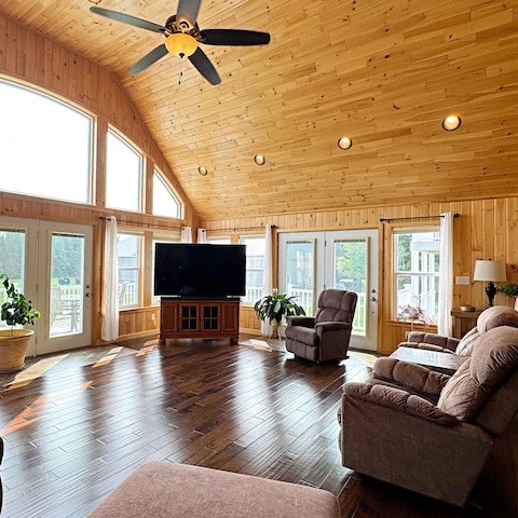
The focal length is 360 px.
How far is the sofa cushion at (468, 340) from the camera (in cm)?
368.6
